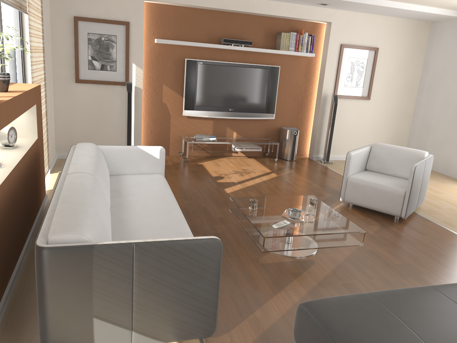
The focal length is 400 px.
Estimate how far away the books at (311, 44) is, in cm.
660.8
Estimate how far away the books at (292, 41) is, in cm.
651.1
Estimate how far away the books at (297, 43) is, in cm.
653.2
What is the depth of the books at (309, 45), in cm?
660.3
